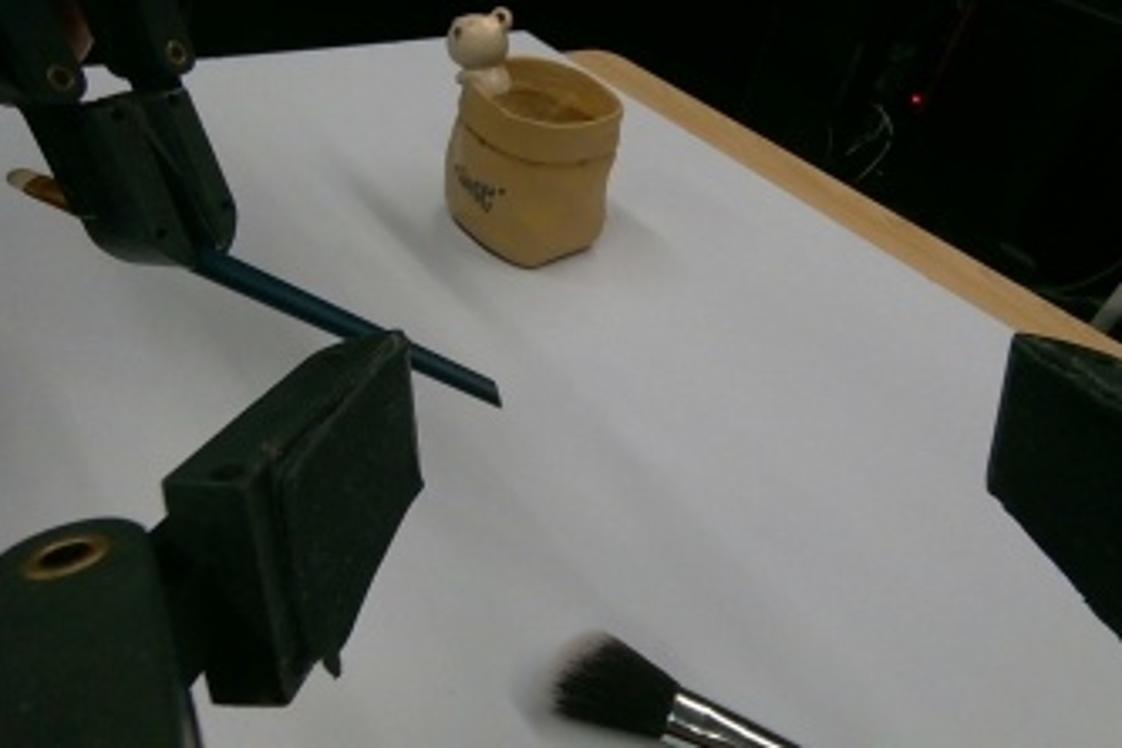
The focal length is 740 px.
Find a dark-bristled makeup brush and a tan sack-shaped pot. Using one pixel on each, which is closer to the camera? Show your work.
Dark-bristled makeup brush: pixel (618, 689), depth: about 19.2 cm
Tan sack-shaped pot: pixel (534, 176), depth: about 32.8 cm
Comparison: 19.2 < 32.8
Answer: dark-bristled makeup brush
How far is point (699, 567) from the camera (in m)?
0.246
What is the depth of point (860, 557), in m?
0.263
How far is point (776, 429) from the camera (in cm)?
30.6
